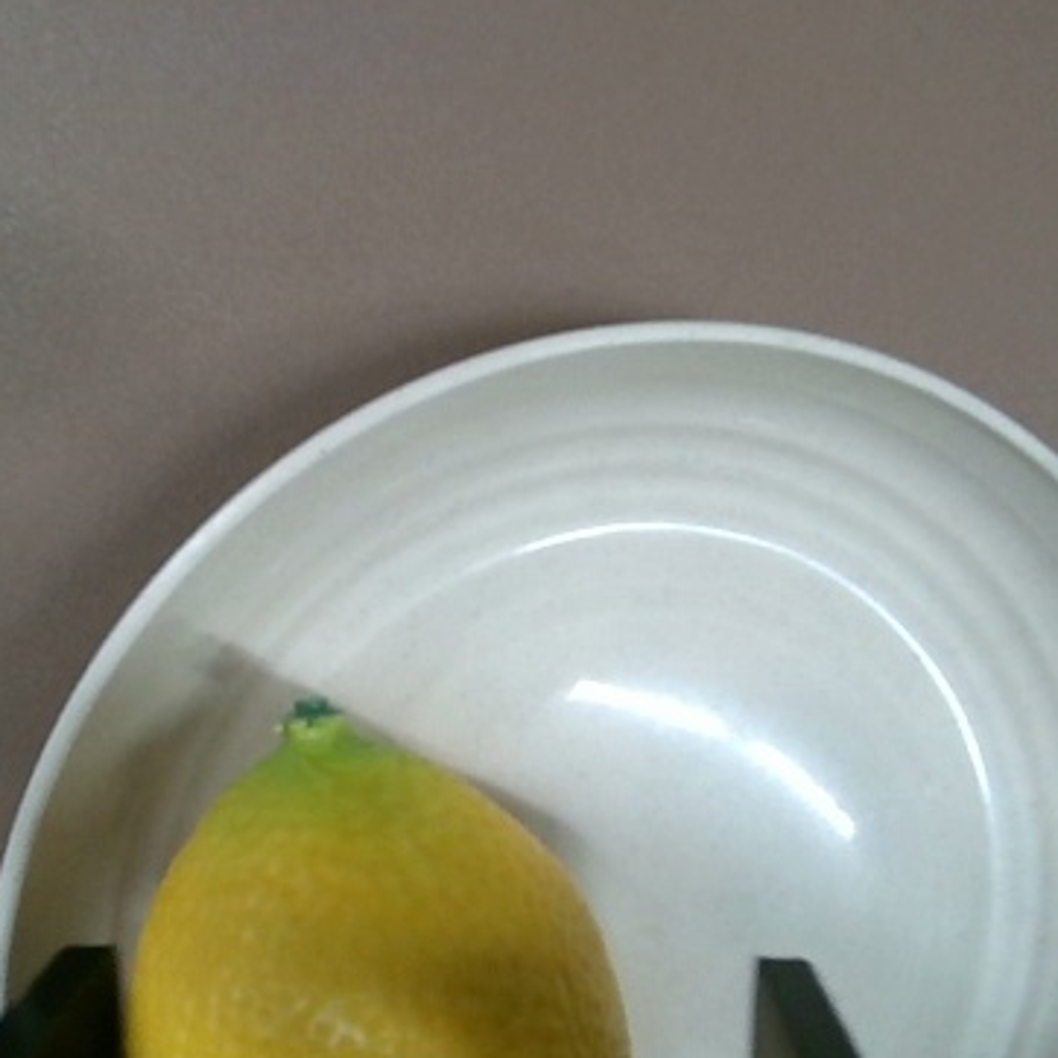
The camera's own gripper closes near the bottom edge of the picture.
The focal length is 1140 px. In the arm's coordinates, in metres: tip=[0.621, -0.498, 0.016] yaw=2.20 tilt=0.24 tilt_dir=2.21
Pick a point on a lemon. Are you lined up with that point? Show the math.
Lemon: at (381, 998)
Where the gripper would land: (437, 1016)
Offset right in the picture ≈ -0.012 m
Offset up in the picture ≈ 0.022 m
Picture right, in the arm's axes = (cos(yaw), sin(yaw)) = (cos(2.20), sin(2.20)) = (-0.589, 0.808)
Picture up, in the arm's axes = (-sin(yaw), cos(yaw)) = (-0.808, -0.589)
Move = offset right × picture right + offset up × picture up = -0.012 × (-0.589, 0.808) + 0.022 × (-0.808, -0.589) = (-0.011, -0.023) m
Target = tip + move = (0.621, -0.498) + (-0.011, -0.023) = (0.610, -0.521) m
Length of the move = √((-0.011)² + (-0.023)²) = 0.025 m
Lined up (within 0.02 m)? 0.025 ≥ 0.02, so no
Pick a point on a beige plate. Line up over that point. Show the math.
Beige plate: at (968, 723)
Where the gripper would land: (437, 1016)
Offset right in the picture ≈ 0.093 m
Offset up in the picture ≈ 0.035 m
Picture right, in the arm's axes = (cos(yaw), sin(yaw)) = (cos(2.20), sin(2.20)) = (-0.589, 0.808)
Picture up, in the arm's axes = (-sin(yaw), cos(yaw)) = (-0.808, -0.589)
Move = offset right × picture right + offset up × picture up = 0.093 × (-0.589, 0.808) + 0.035 × (-0.808, -0.589) = (-0.083, 0.055) m
Target = tip + move = (0.621, -0.498) + (-0.083, 0.055) = (0.538, -0.443) m
Length of the move = √((-0.083)² + 0.055²) = 0.100 m
Lined up before moving (within 0.02 m)? 0.100 ≥ 0.02, so no
